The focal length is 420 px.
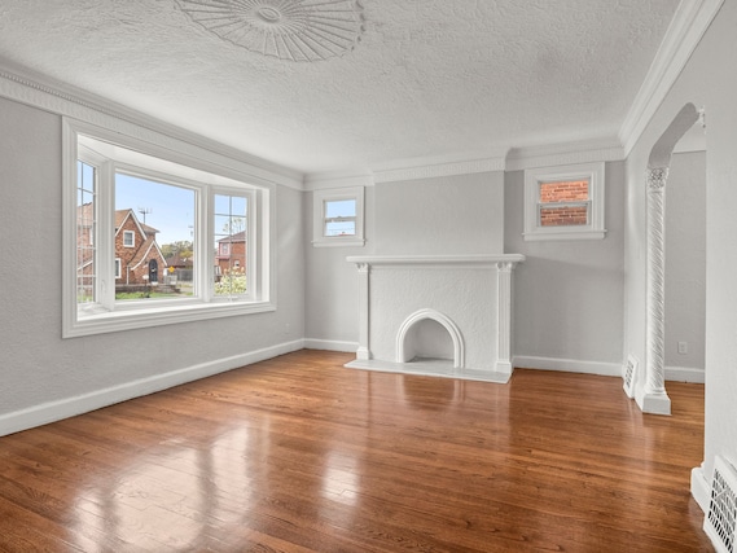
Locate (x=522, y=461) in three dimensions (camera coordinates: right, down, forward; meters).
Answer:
(0.92, 1.10, 2.53)

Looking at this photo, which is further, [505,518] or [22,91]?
[22,91]

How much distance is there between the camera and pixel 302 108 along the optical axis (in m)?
3.56

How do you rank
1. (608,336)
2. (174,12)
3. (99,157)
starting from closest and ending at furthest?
(174,12) < (99,157) < (608,336)

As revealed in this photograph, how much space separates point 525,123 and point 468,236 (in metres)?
1.44

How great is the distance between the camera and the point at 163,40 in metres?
2.49

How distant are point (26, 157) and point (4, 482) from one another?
212 centimetres

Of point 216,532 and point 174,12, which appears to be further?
point 174,12

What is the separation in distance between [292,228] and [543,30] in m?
4.14

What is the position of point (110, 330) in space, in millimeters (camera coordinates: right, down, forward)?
(-2165, 456, 3517)

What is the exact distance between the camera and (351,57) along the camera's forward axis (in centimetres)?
270

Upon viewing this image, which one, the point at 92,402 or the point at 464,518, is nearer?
the point at 464,518

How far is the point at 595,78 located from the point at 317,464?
322cm

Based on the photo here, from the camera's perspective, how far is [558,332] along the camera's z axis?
479 cm

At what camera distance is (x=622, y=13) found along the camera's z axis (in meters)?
2.25

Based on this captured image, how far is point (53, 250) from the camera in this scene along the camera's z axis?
3.11 meters

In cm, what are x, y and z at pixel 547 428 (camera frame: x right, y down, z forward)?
(129, 109, 307)

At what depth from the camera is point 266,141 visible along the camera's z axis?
4.50 m

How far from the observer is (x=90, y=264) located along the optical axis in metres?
3.77

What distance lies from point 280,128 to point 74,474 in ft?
10.4

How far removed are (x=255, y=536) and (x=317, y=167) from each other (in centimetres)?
468

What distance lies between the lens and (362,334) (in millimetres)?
5292

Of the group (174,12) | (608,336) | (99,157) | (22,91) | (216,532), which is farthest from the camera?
(608,336)
